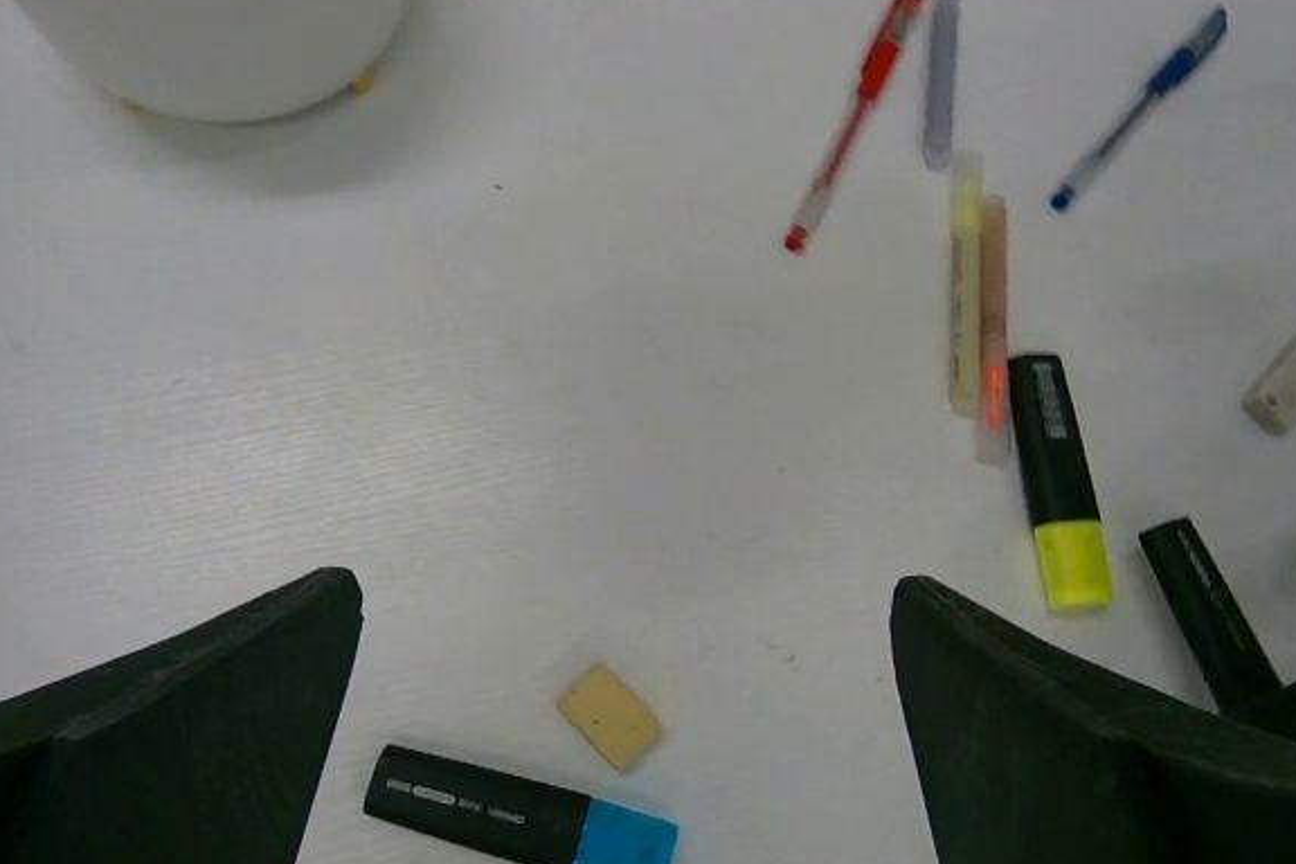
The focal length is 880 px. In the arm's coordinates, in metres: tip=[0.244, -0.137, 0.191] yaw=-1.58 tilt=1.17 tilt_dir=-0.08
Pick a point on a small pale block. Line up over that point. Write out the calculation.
Small pale block: pixel (599, 705)
Going straight down, the gripper lands at: (563, 669)
Error right in the image ≈ 0.012 m
Error up in the image ≈ -0.013 m
Image right, in the arm's axes = (cos(yaw), sin(yaw)) = (cos(-1.58), sin(-1.58)) = (-0.009, -1.000)
Image up, in the arm's axes = (-sin(yaw), cos(yaw)) = (1.000, -0.009)
Move = error right × image right + error up × image up = 0.012 × (-0.009, -1.000) + (-0.013) × (1.000, -0.009) = (-0.013, -0.012) m
Goal = tip + move = (0.244, -0.137) + (-0.013, -0.012) = (0.231, -0.149) m
Distance to move = √((-0.013)² + (-0.012)²) = 0.018 m
Lined up to begin with (within 0.02 m)? 0.018 < 0.02, so yes
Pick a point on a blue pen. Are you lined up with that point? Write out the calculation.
Blue pen: pixel (1193, 52)
Going straight down, the gripper lands at: (563, 669)
Error right in the image ≈ 0.288 m
Error up in the image ≈ 0.291 m
Image right, in the arm's axes = (cos(yaw), sin(yaw)) = (cos(-1.58), sin(-1.58)) = (-0.009, -1.000)
Image up, in the arm's axes = (-sin(yaw), cos(yaw)) = (1.000, -0.009)
Move = error right × image right + error up × image up = 0.288 × (-0.009, -1.000) + 0.291 × (1.000, -0.009) = (0.288, -0.291) m
Goal = tip + move = (0.244, -0.137) + (0.288, -0.291) = (0.532, -0.428) m
Distance to move = √(0.288² + (-0.291)²) = 0.409 m
Lined up (within 0.02 m)? 0.409 ≥ 0.02, so no
